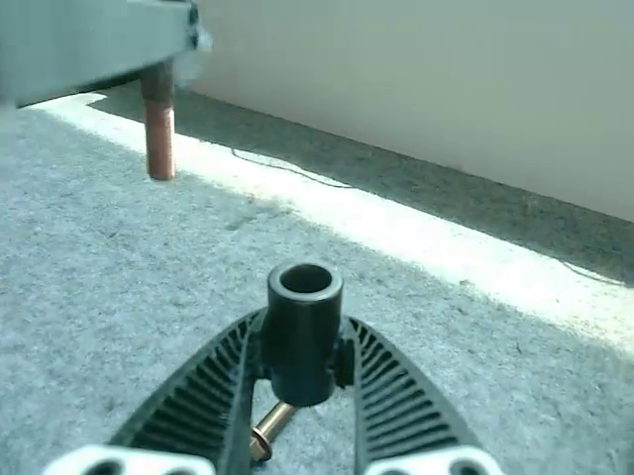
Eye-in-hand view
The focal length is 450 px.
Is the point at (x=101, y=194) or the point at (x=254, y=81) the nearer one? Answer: The point at (x=101, y=194).
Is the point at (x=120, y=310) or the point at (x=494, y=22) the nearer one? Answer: The point at (x=120, y=310).
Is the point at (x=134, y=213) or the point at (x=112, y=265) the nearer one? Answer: The point at (x=112, y=265).
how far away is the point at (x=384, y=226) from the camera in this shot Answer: 38.5 centimetres.
